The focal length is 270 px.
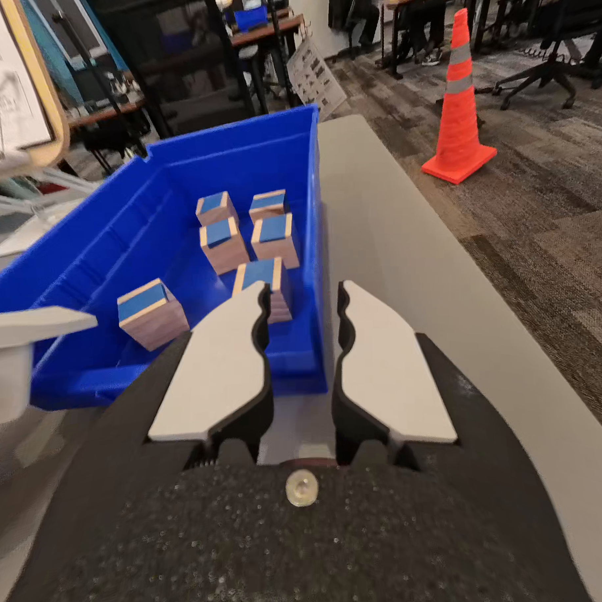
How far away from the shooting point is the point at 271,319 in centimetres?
22.5

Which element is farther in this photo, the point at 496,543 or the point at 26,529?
the point at 26,529

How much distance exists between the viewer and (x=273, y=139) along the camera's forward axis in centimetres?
30.9

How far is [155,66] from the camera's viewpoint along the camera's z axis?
1.160m

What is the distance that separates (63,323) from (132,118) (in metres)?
2.883

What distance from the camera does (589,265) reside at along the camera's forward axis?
1007 millimetres

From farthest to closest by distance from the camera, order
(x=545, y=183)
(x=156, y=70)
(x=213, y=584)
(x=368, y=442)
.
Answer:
1. (x=545, y=183)
2. (x=156, y=70)
3. (x=368, y=442)
4. (x=213, y=584)

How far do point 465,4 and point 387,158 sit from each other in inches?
101.50

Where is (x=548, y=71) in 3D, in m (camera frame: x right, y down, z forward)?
(1.864, -1.726, 1.993)

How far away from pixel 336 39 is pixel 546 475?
6.759m

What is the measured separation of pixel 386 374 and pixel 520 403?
13.4 centimetres

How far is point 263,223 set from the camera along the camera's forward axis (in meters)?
0.267

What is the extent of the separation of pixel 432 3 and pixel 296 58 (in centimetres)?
246.8

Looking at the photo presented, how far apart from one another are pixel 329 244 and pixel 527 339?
0.189 metres

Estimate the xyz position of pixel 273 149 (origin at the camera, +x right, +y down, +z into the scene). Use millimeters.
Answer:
(-32, -178, 315)

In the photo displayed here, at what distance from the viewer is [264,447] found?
16.8 centimetres

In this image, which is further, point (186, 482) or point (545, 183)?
point (545, 183)

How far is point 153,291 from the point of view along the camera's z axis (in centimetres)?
22.9

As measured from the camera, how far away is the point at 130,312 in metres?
0.217

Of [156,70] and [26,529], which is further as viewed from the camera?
[156,70]

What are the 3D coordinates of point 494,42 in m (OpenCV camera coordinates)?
(2.330, -3.097, 3.193)

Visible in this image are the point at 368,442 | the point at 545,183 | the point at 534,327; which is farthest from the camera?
the point at 545,183

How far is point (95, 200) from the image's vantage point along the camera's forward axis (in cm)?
24.7
